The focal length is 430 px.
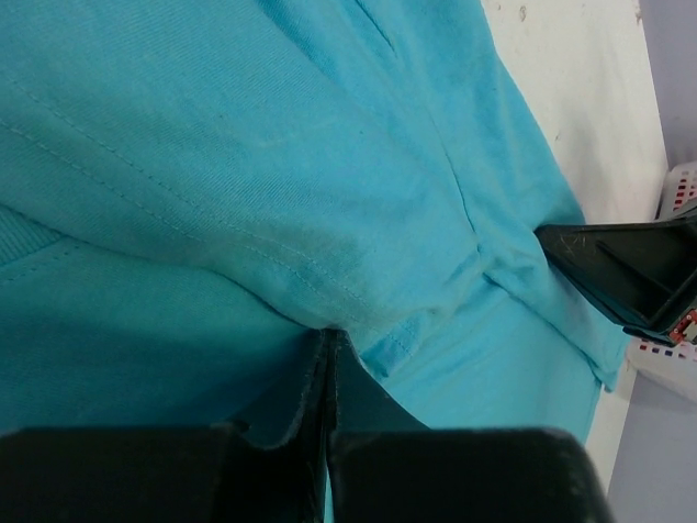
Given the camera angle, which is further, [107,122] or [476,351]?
[476,351]

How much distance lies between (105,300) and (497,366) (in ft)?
0.73

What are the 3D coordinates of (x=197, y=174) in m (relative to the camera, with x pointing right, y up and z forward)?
(-0.035, 0.020, 0.100)

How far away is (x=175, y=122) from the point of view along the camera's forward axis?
0.315ft

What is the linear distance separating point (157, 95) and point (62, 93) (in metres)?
0.02

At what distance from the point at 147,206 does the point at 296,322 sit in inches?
2.28

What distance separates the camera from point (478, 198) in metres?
0.20

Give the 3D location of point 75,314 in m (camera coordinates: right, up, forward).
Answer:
(-0.059, -0.012, 0.093)

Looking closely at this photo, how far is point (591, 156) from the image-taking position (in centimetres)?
33.7

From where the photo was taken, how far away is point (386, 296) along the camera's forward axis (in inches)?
5.89

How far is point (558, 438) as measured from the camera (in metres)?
0.03

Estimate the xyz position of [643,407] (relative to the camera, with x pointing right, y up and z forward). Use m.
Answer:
(0.484, -0.238, 0.682)

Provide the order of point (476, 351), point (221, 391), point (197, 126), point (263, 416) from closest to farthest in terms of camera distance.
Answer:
point (263, 416) < point (197, 126) < point (221, 391) < point (476, 351)

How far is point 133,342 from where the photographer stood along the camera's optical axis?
0.335ft

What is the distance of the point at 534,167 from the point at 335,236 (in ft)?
0.52

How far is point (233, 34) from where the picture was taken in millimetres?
105

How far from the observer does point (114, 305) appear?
9.8 centimetres

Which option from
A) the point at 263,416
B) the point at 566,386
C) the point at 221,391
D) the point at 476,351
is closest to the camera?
the point at 263,416

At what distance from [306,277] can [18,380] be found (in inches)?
2.78

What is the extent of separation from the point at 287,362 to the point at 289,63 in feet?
0.29

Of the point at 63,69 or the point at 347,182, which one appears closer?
the point at 63,69

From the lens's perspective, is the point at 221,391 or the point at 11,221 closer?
the point at 11,221

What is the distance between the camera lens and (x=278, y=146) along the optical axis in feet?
0.38
